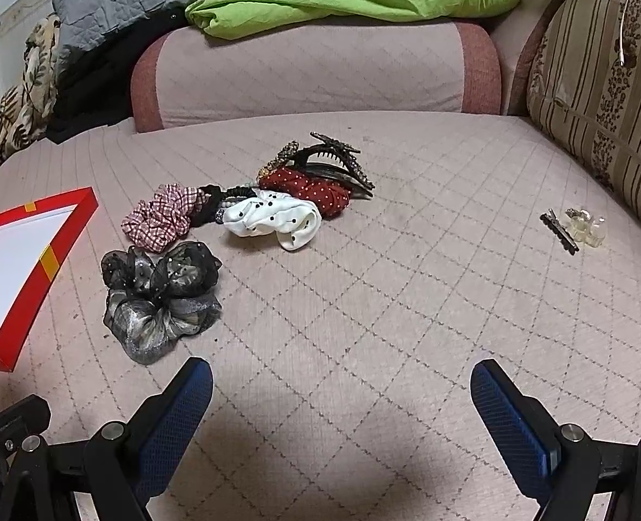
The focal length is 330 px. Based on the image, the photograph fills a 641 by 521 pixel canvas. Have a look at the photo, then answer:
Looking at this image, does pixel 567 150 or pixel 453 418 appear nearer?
pixel 453 418

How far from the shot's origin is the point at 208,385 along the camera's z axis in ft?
0.35

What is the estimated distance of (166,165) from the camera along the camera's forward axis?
0.44 m

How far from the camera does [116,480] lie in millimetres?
49

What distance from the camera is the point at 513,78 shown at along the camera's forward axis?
1.748ft

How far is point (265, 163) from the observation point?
1.350 feet

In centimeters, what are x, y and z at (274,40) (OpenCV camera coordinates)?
(-9.4, -41.8, 53.1)

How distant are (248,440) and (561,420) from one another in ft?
0.61

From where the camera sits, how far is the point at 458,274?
251 mm

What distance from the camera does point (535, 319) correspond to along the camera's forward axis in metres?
0.21

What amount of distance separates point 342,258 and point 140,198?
0.916 feet

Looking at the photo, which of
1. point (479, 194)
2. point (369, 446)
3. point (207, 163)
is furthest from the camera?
point (207, 163)

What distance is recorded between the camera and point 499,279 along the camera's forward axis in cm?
24.2

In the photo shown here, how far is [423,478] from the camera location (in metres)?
0.14

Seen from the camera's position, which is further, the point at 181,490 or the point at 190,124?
the point at 190,124

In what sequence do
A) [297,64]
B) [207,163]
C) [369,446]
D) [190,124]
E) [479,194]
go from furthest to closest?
[190,124]
[297,64]
[207,163]
[479,194]
[369,446]

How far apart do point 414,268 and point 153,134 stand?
570 millimetres

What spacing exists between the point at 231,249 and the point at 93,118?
2.190 ft

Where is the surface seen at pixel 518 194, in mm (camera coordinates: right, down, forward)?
(231, -80, 337)

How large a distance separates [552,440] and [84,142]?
82.9cm

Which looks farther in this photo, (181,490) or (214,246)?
(214,246)

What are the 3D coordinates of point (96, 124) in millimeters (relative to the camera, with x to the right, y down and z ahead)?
(-545, -327, 620)

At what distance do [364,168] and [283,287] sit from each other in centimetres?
20.4
